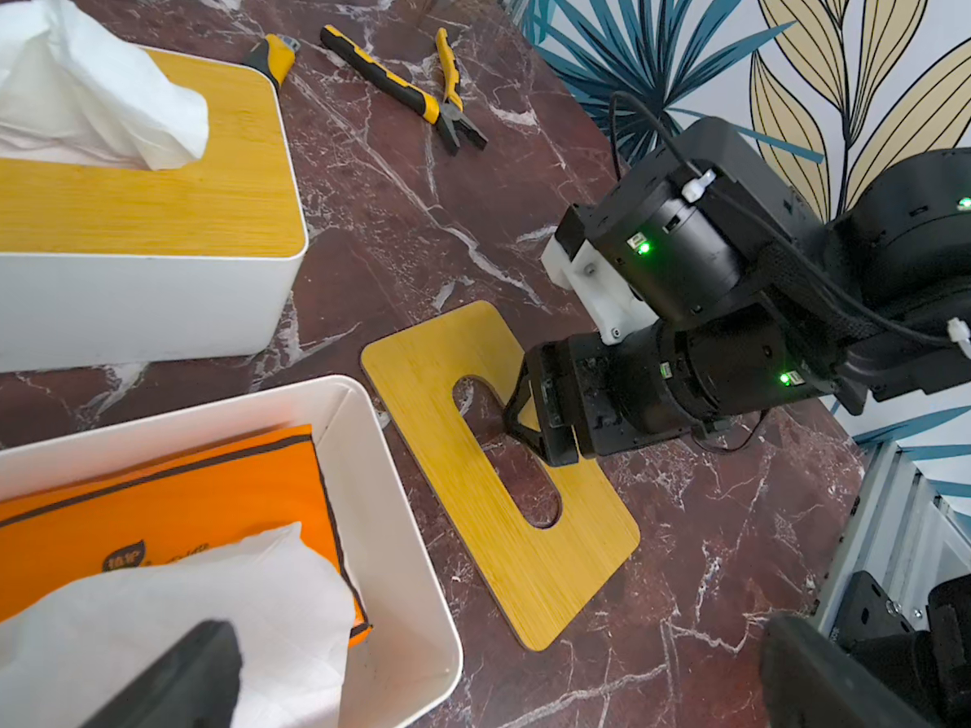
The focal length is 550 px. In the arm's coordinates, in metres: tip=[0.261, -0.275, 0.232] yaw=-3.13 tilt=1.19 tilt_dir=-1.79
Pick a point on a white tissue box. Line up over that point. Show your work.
White tissue box: pixel (404, 666)
Going straight down, the gripper lands at: (304, 713)
Error right in the picture ≈ 0.042 m
Error up in the picture ≈ 0.019 m
Picture right, in the arm's axes = (cos(yaw), sin(yaw)) = (cos(-3.13), sin(-3.13)) = (-1.000, -0.012)
Picture up, in the arm's axes = (-sin(yaw), cos(yaw)) = (0.012, -1.000)
Move = error right × picture right + error up × picture up = 0.042 × (-1.000, -0.012) + 0.019 × (0.012, -1.000) = (-0.042, -0.020) m
Goal = tip + move = (0.261, -0.275) + (-0.042, -0.020) = (0.219, -0.295) m
Distance to move = √((-0.042)² + (-0.020)²) = 0.047 m
Lined up to begin with (within 0.02 m)? 0.047 ≥ 0.02, so no
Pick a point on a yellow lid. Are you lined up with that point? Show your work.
Yellow lid: pixel (46, 195)
Going straight down, the gripper lands at: (304, 713)
Error right in the picture ≈ -0.143 m
Error up in the picture ≈ 0.160 m
Picture right, in the arm's axes = (cos(yaw), sin(yaw)) = (cos(-3.13), sin(-3.13)) = (-1.000, -0.012)
Picture up, in the arm's axes = (-sin(yaw), cos(yaw)) = (0.012, -1.000)
Move = error right × picture right + error up × picture up = -0.143 × (-1.000, -0.012) + 0.160 × (0.012, -1.000) = (0.145, -0.158) m
Goal = tip + move = (0.261, -0.275) + (0.145, -0.158) = (0.406, -0.433) m
Distance to move = √(0.145² + (-0.158)²) = 0.214 m
Lined up (within 0.02 m)? 0.214 ≥ 0.02, so no
